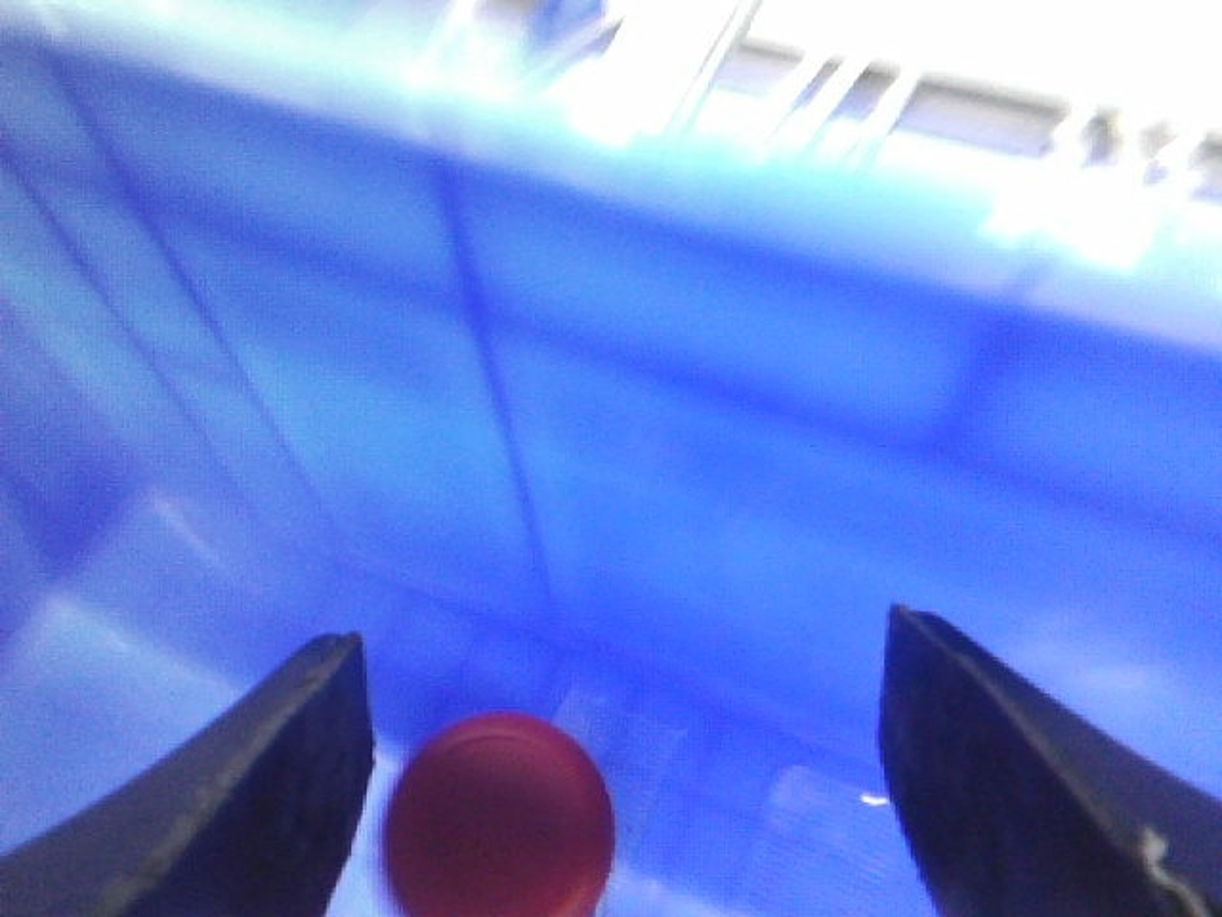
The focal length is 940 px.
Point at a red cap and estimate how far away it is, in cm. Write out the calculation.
Location: (499, 812)
Edges: (386, 814), (613, 814)
Apparent span = 613 − 386 = 227 px
Actual span ≈ 3.8 cm
Distance from the camera = focal length × actual span / apparent span = 940 × 3.8 / 227 = 15.7 cm
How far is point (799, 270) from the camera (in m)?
0.117
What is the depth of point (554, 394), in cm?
15.9
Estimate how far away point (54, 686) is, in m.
0.251
